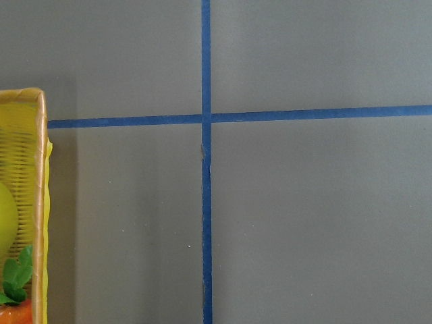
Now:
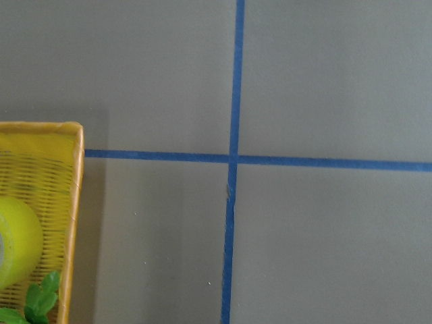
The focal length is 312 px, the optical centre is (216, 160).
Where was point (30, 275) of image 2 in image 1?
[8, 251]
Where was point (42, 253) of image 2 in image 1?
[18, 228]
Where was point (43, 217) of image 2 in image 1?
[16, 191]
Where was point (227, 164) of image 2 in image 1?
[200, 124]
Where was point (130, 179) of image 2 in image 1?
[102, 147]
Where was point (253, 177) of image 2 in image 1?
[228, 135]
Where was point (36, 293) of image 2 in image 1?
[13, 267]
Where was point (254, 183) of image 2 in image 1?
[229, 142]
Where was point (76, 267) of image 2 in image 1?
[54, 240]
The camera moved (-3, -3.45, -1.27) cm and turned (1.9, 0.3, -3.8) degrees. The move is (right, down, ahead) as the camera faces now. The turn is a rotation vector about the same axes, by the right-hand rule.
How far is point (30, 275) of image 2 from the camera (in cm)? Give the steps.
Match in image 1: (8, 251)
Lens distortion: small
Corrected for the turn = (8, 251) rotated by (-1.9, -0.3, 3.8) degrees = (-2, 248)
Disparity in x = -2 - 30 = -32 px
Pixels from centre = -2 - 216 = -218 px
Depth = (focal length × move right - pixels from centre × move ahead) / disparity = (312 × (-3) - (-218) × (-1.27)) / (-32) = (-936 - 276.86) / (-32) = -1212.86 / (-32) = 37.9 cm
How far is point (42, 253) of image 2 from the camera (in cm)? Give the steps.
Match in image 1: (18, 228)
Lens distortion: small
Corrected for the turn = (18, 228) rotated by (-1.9, -0.3, 3.8) degrees = (10, 226)
Disparity in x = 10 - 42 = -32 px
Pixels from centre = 10 - 216 = -206 px
Depth = (focal length × move right - pixels from centre × move ahead) / disparity = (312 × (-3) - (-206) × (-1.27)) / (-32) = (-936 - 261.62) / (-32) = -1197.62 / (-32) = 37.4 cm
